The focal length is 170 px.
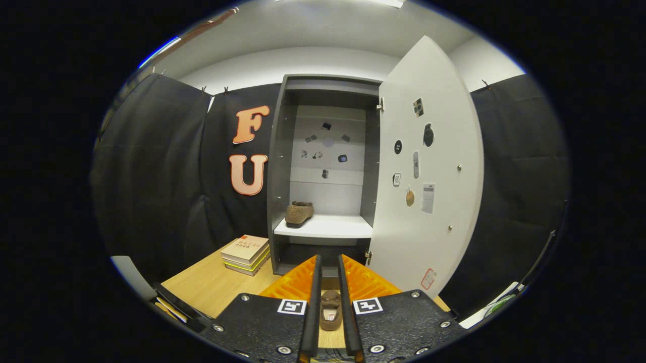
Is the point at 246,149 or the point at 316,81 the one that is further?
the point at 246,149

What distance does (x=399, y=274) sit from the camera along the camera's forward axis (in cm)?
29.0

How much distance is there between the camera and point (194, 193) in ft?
2.800

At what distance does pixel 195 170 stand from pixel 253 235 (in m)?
0.674

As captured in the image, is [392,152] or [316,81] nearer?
[392,152]

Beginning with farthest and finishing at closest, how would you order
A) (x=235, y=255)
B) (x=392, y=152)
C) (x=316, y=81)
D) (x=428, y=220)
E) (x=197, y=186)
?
(x=197, y=186), (x=235, y=255), (x=316, y=81), (x=392, y=152), (x=428, y=220)

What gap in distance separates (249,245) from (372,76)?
1782 mm

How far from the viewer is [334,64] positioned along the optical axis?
3.816 feet

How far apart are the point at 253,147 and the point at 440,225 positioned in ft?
3.402

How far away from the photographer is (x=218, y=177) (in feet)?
3.108

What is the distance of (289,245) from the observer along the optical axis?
27.45 inches

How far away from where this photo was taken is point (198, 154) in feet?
2.964

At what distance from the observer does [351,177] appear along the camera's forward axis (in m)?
0.769

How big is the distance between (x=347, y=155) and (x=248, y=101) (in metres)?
0.898

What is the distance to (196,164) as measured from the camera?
0.878 m

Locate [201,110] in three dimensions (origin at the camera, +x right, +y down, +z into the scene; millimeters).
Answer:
(-999, -710, 870)

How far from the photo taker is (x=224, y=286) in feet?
1.453

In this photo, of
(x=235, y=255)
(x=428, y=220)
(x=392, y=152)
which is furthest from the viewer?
(x=235, y=255)

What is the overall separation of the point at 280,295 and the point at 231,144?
113.9 centimetres

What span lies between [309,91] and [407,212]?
1.786 feet

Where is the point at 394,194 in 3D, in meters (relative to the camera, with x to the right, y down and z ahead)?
(0.164, 0.017, 0.384)

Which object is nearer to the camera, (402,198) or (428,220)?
(428,220)

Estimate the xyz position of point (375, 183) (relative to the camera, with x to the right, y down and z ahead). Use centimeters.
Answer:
(17.6, -1.9, 59.6)
